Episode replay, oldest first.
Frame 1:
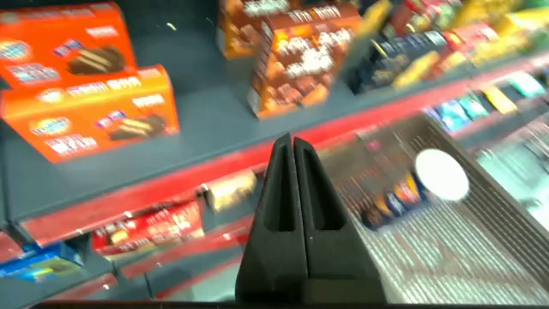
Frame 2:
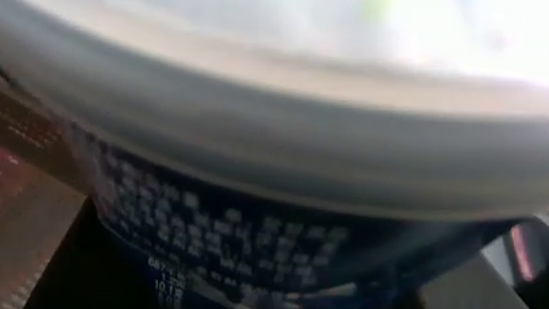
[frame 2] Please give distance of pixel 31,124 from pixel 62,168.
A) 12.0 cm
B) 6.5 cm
B
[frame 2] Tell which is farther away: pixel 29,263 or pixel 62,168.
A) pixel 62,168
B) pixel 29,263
A
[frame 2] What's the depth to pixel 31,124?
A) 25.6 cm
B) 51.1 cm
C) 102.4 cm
B
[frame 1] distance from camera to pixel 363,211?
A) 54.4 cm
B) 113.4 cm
A
